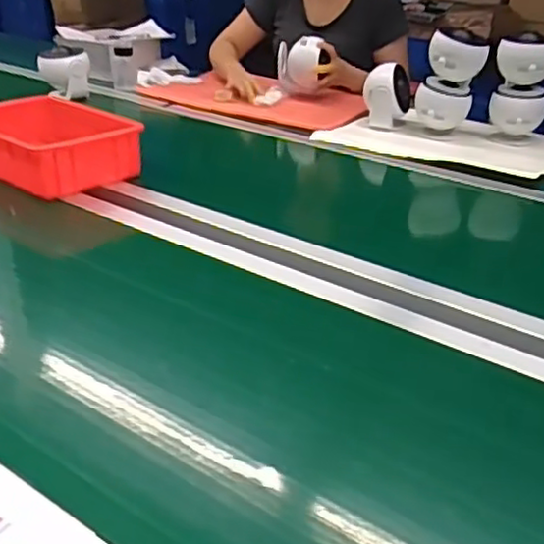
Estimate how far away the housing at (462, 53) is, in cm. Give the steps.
Edge pixels: (428, 54), (488, 54)
True size ≈ 12.7 cm
Size in the image = 488 − 428 = 60 px
Focal length ≈ 670 px
Depth = focal length × true size / size in the image = 670 × 12.7 / 60 = 141.8 cm
